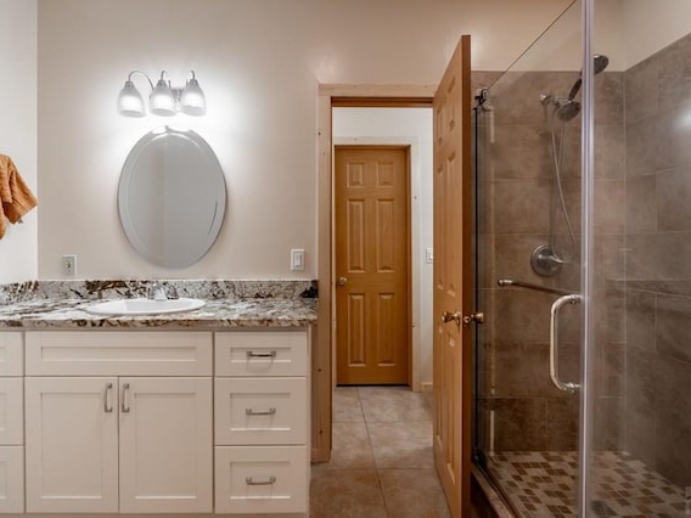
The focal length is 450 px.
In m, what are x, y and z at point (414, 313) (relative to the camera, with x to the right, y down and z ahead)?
(0.55, 0.44, 3.64)

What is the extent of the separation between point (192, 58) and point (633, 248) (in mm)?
2270

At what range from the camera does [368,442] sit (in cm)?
268

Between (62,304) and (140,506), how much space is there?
100 centimetres

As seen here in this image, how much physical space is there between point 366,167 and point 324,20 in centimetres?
142

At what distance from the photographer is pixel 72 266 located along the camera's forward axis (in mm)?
2412

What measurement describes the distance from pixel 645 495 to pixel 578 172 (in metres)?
1.19

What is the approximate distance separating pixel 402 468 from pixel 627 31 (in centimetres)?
221

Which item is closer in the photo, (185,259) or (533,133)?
(533,133)

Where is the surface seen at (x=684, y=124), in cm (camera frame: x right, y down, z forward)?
(122, -48, 163)

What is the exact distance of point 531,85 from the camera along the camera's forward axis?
6.57ft

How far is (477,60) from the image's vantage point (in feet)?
8.00

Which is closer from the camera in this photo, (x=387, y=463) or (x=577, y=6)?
(x=577, y=6)

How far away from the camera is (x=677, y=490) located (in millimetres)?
1621

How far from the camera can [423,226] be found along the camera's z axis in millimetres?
3605

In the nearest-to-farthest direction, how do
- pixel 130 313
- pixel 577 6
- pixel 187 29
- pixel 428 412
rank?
pixel 577 6
pixel 130 313
pixel 187 29
pixel 428 412

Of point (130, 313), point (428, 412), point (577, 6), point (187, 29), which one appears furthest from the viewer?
point (428, 412)

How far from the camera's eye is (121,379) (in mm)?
1779

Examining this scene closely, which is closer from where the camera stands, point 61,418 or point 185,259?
point 61,418

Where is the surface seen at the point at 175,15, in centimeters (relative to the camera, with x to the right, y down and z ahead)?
(-90, -130, 241)

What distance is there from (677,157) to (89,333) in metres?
2.33

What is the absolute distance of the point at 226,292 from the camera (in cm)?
241

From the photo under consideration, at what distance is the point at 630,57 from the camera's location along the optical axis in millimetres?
1726
